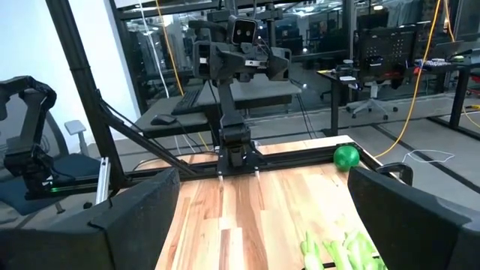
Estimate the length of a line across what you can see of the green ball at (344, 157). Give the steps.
True size ≈ 7.0 cm
Opposite edges: (334, 164), (357, 150)
Apparent size = √((357 - 334)² + (164 - 150)²) = 27 px
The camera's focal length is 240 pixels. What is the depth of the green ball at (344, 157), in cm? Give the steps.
Distance from the camera = focal length × true size / apparent size = 240 × 7.0 / 27 = 62.2 cm
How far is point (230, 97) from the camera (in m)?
0.717
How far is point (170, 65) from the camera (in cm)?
348.9
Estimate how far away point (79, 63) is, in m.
0.584
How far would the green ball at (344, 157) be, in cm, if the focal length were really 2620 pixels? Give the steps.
Distance from the camera = focal length × true size / apparent size = 2620 × 7.0 / 27 = 679.3 cm
